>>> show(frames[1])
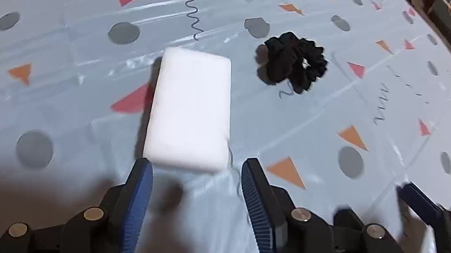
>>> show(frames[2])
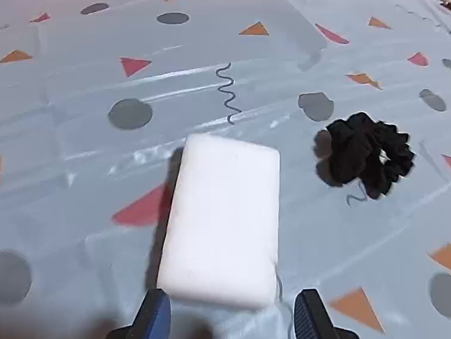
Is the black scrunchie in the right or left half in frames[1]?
Right.
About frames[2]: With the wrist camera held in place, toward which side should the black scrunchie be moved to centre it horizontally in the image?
Left.
